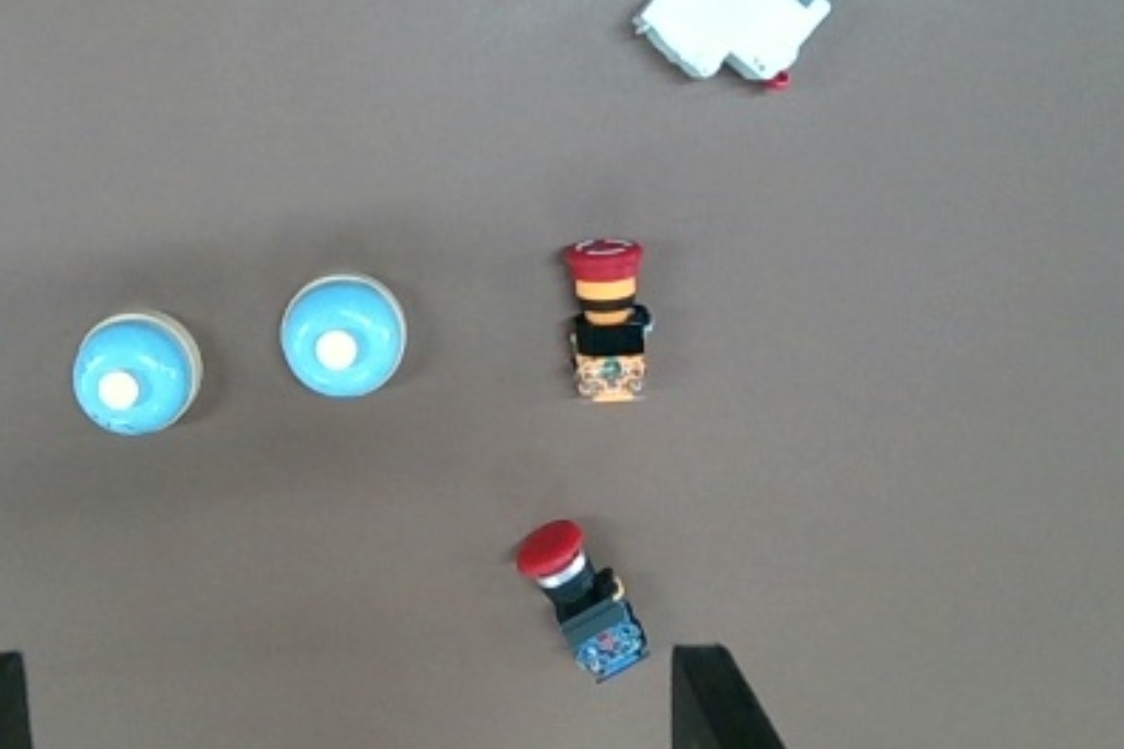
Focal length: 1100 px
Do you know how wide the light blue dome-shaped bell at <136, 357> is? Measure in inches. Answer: 2.4 inches
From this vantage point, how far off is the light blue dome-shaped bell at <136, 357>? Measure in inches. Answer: 21.0 inches
